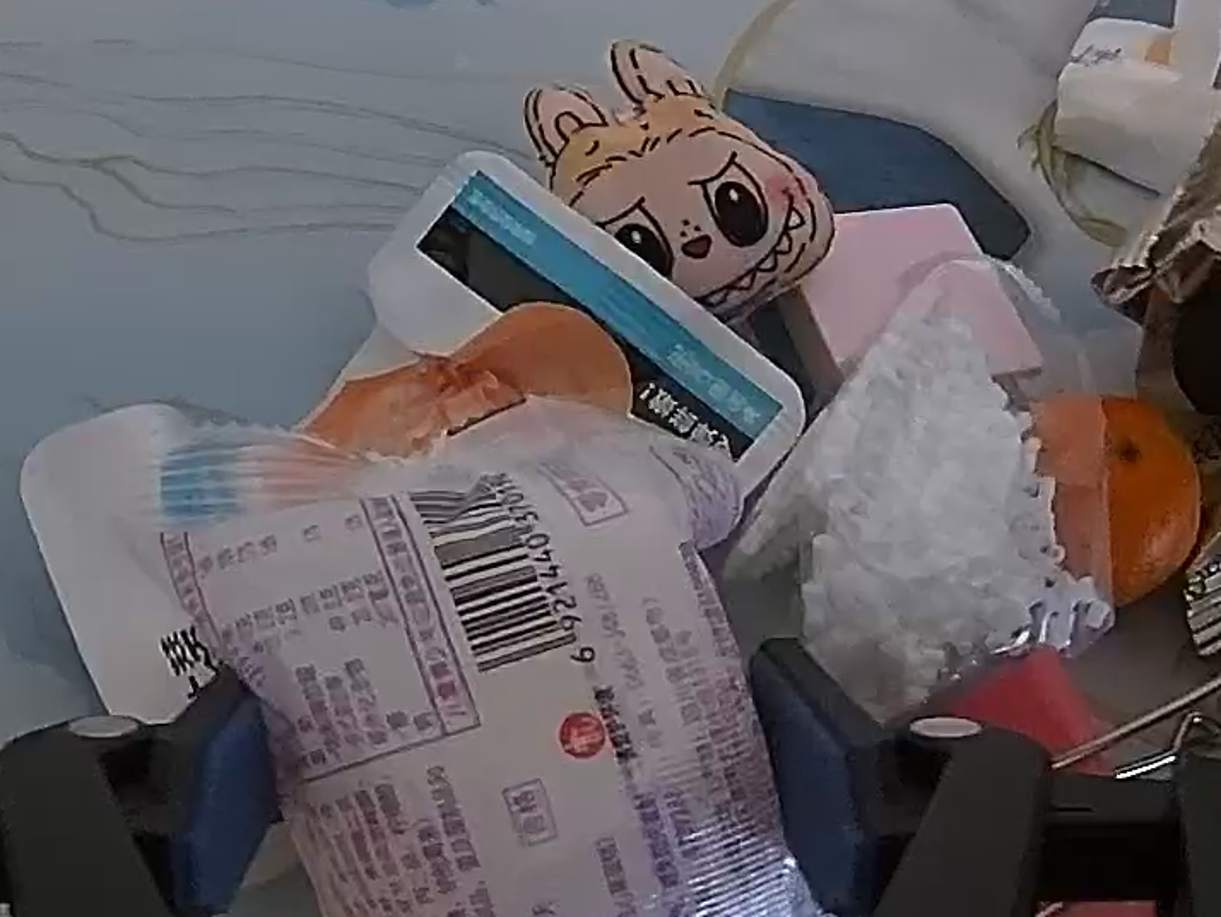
If the plush toy at [684, 187] should be pushed toward the orange at [1112, 449], do the fingers go on its right or left side in the camera image? left
A box must be placed so both the plush toy at [684, 187] and the orange at [1112, 449] are to its left in the image. Which one should it sit just beside, the plush toy at [684, 187] or the orange at [1112, 449]? the orange
